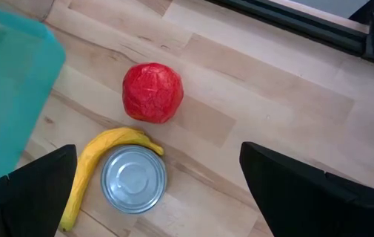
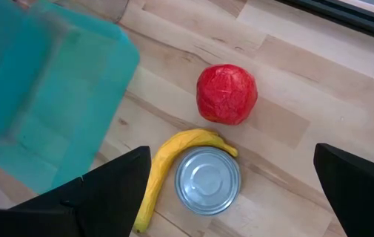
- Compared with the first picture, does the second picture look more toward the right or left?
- Left.
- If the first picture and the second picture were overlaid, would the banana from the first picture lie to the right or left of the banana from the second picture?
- Left.
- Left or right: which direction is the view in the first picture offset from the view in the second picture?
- Right.
